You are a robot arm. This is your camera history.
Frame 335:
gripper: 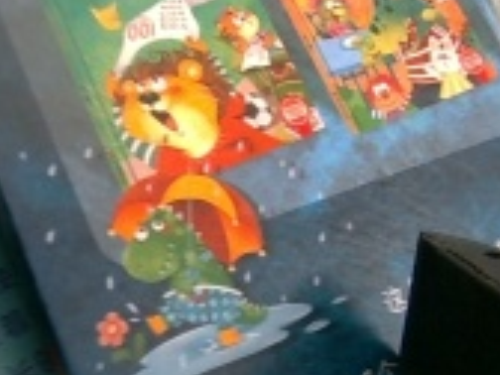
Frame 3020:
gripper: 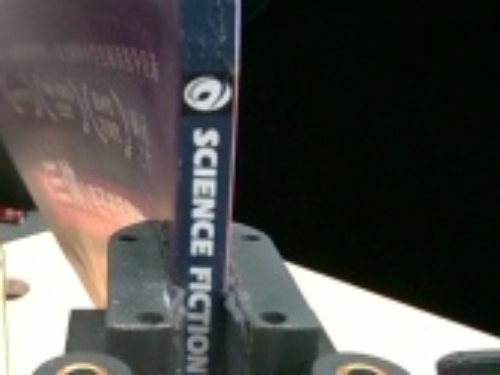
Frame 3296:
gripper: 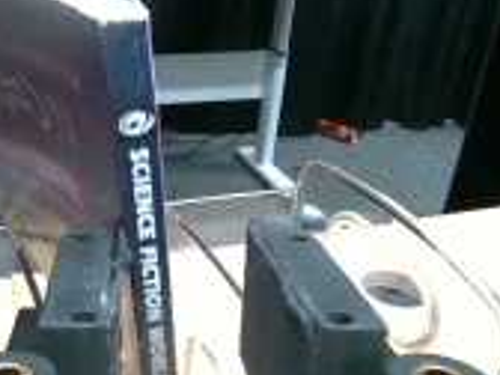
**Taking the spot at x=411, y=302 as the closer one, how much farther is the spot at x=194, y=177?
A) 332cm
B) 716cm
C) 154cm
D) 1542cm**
C)

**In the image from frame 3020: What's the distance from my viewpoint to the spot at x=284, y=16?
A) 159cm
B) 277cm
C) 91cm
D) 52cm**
A)

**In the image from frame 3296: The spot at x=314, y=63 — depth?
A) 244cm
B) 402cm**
A)

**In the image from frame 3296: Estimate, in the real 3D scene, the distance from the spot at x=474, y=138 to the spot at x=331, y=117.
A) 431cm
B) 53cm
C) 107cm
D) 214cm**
C)

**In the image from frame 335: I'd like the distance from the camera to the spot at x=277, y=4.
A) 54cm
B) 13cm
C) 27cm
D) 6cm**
B)

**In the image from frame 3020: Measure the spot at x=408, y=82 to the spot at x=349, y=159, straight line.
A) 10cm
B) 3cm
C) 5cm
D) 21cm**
D)

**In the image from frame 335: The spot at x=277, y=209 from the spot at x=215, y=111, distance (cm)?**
2cm

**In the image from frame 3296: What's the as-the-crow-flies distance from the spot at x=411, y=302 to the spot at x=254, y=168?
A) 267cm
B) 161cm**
B)

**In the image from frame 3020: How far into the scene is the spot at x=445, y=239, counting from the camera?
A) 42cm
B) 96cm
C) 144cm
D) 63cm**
C)

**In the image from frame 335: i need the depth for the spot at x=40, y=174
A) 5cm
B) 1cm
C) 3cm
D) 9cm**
D)

